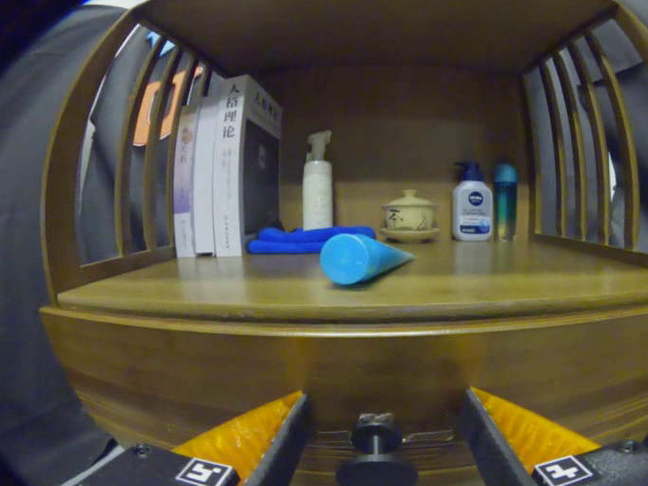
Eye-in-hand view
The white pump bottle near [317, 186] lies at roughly 43.6 cm from the camera.
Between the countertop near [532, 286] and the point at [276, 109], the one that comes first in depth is the countertop near [532, 286].
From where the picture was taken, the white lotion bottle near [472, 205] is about 40.4 cm away.
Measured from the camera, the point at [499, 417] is 9.0 cm away.
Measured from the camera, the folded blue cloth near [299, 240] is 35.3 cm away.
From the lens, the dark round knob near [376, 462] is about 8.5 cm away.
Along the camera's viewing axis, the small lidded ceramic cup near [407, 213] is 38.7 cm out.
